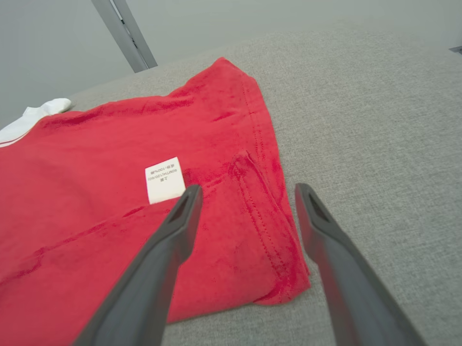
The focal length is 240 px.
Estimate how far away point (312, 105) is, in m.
0.22
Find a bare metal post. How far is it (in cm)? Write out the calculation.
Pixel: (124, 33)
Edge pixels: (114, 38), (137, 24)
Size in pixels = sqrt((137 - 114)^2 + (38 - 24)^2) = 27 px
True size: about 7.4 cm
Distance = focal length * true size / size in pixels = 240 * 7.4 / 27 = 65.8 cm
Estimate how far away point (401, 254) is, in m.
0.13
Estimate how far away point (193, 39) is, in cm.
65.0
